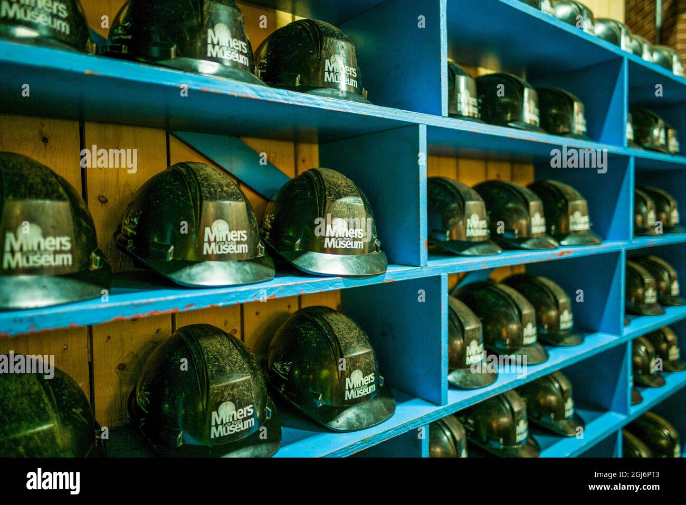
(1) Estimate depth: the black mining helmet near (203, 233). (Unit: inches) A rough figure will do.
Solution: I'd say 35 in.
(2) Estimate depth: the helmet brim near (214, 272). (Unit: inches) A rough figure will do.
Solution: I'd say 35 in.
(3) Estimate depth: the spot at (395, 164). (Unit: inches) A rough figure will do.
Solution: I'd say 46 in.
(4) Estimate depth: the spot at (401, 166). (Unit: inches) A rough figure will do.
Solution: I'd say 45 in.
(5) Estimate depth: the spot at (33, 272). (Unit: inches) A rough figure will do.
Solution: I'd say 29 in.
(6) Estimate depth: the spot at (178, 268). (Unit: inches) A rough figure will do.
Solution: I'd say 34 in.
